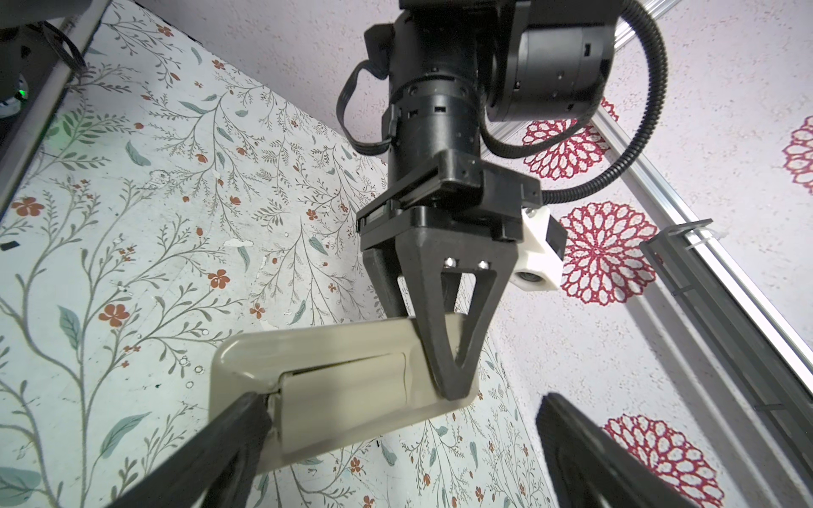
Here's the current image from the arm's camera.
The gripper's remaining advance to be level with the small beige battery cover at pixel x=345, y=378 is 2.2 centimeters.
Compared with the jaws, the small beige battery cover is off to the left.
